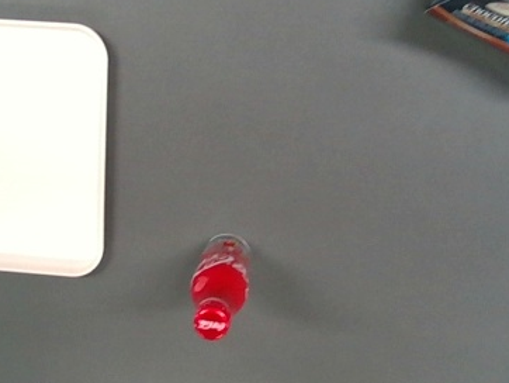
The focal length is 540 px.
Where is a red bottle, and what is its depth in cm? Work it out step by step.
Pixel: (218, 289)
Edge pixels: (192, 286), (248, 288)
Size in pixels = sqrt((248 - 192)**2 + (288 - 286)**2) = 56 px
Real size ~ 5.1 cm
Depth = focal length * real size / size in pixels = 540 * 5.1 / 56 = 49.2 cm
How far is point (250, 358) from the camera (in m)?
0.624
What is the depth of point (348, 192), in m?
0.581
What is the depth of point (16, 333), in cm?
63.0
